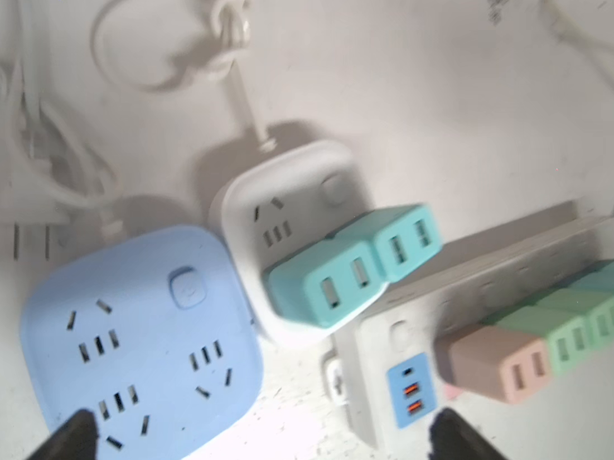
what sideways move puts the gripper in line with the rounded blue socket block at pixel (150, 362)?

4.9 cm left.

What translation of the gripper, in its own frame, lands the fingertips on the white socket block at pixel (291, 199)?

1.9 cm right, 0.0 cm up, 12.9 cm forward.

fingertips to the long white power strip at pixel (429, 308), forward component along the gripper's axis only?

12.9 cm.

